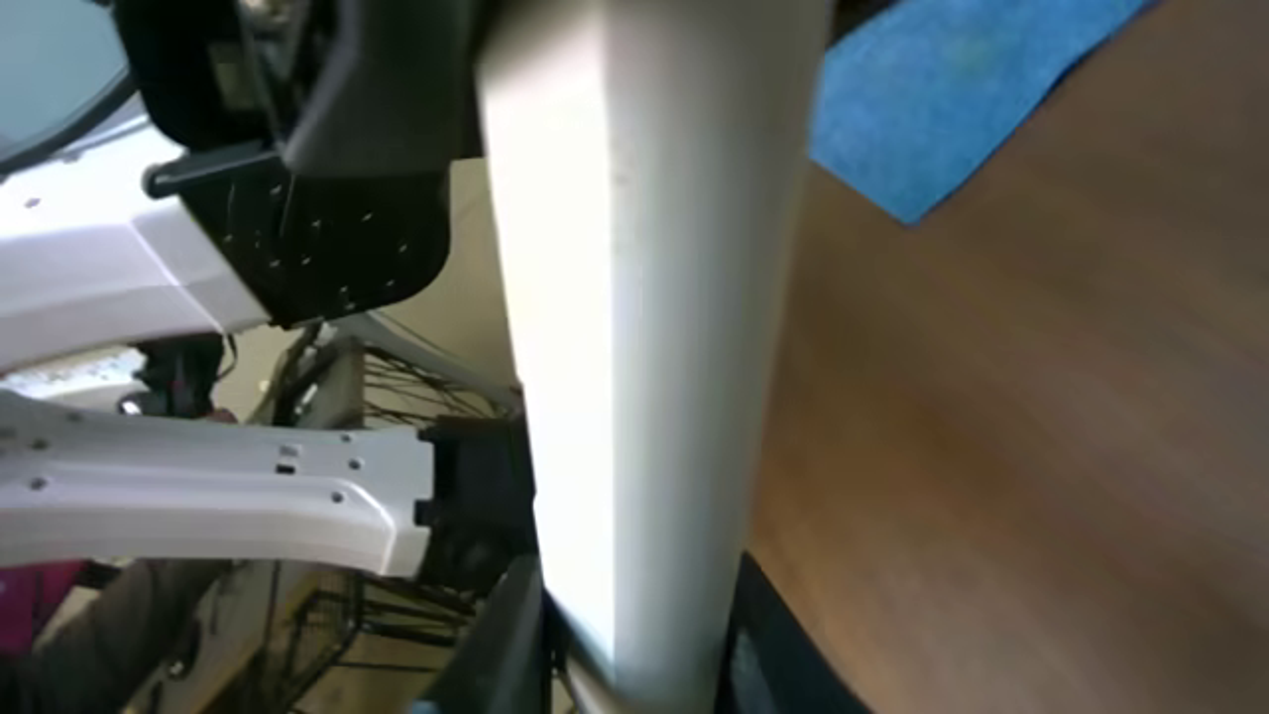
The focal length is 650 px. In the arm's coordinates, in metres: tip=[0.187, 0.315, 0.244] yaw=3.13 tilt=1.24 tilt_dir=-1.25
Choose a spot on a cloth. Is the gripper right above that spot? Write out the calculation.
Cloth: at (936, 78)
Where the gripper would land: below the picture
Offset right in the picture ≈ 0.043 m
Offset up in the picture ≈ 0.375 m
Picture right, in the arm's axes = (cos(yaw), sin(yaw)) = (cos(3.13), sin(3.13)) = (-1.000, 0.012)
Picture up, in the arm's axes = (-sin(yaw), cos(yaw)) = (-0.012, -1.000)
Move = offset right × picture right + offset up × picture up = 0.043 × (-1.000, 0.012) + 0.375 × (-0.012, -1.000) = (-0.048, -0.374) m
New position = tip + move = (0.187, 0.315) + (-0.048, -0.374) = (0.139, -0.059) m
Distance to move = √((-0.048)² + (-0.374)²) = 0.377 m
Lined up (within 0.02 m)? 0.377 ≥ 0.02, so no
